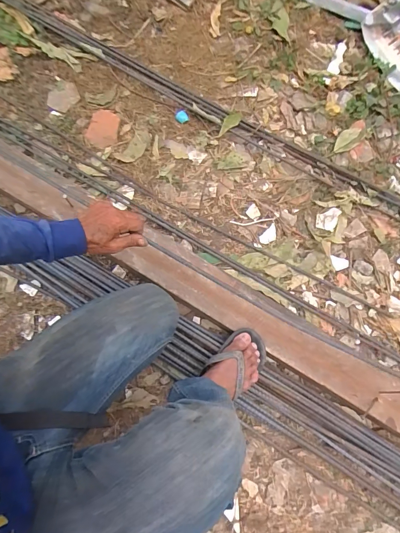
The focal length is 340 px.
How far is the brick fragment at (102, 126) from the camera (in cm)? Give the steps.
Endpoints: (102, 109), (102, 149)
Physical size ~ 11.6 cm
Size in the image = 149 - 109 = 40 px
Depth = focal length * physical size / size in the image = 340 * 11.6 / 40 = 98.6 cm
